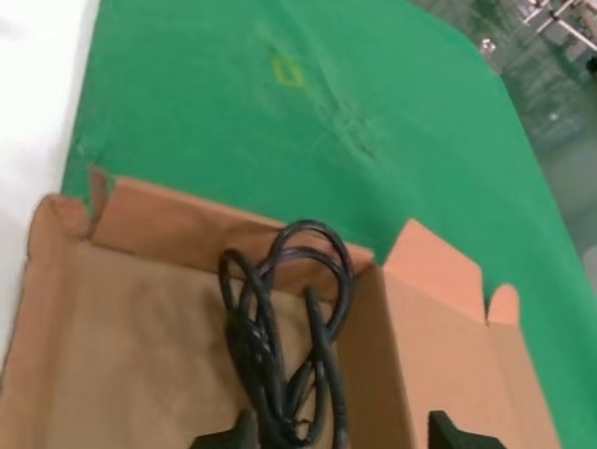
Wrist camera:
In this photo, of the surface at [496, 12] and the surface at [60, 83], the more distant one is the surface at [496, 12].
Along the camera's viewing axis, the surface at [163, 150] is thirty-seven centimetres out.
Of the surface at [571, 266] and the surface at [533, 107], the lower depth value goes to the surface at [571, 266].
